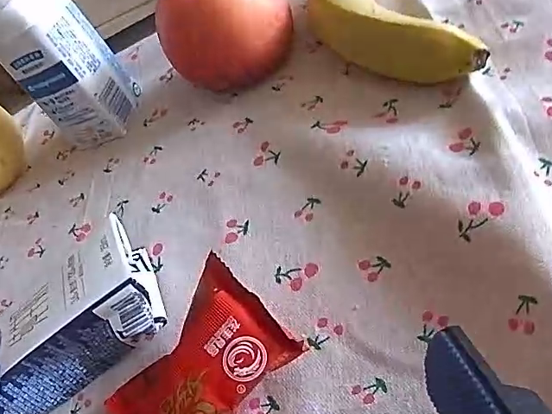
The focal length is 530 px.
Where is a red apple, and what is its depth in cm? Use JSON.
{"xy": [224, 22], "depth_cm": 27.2}
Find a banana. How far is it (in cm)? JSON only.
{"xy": [402, 46], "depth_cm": 22.8}
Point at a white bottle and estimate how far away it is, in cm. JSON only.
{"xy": [41, 38], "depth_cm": 28.6}
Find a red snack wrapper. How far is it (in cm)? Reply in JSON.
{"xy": [176, 409], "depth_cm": 18.0}
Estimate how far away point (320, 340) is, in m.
0.19
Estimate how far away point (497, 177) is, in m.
0.17
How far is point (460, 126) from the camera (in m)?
0.20
